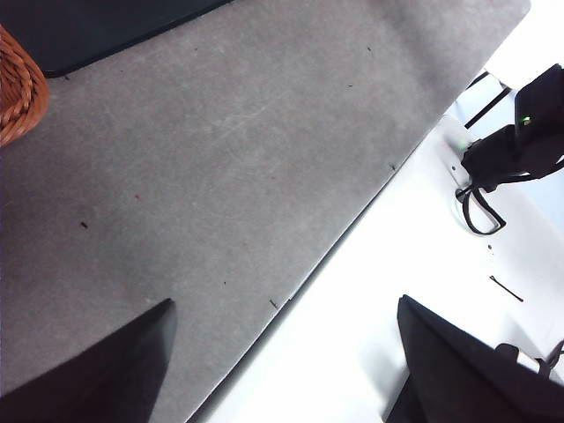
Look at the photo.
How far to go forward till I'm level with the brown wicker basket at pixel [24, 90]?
0.146 meters forward.
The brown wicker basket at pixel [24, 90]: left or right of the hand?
My answer: left.
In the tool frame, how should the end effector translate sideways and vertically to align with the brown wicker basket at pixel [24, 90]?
Move the gripper 0.159 meters left and 0.055 meters up.
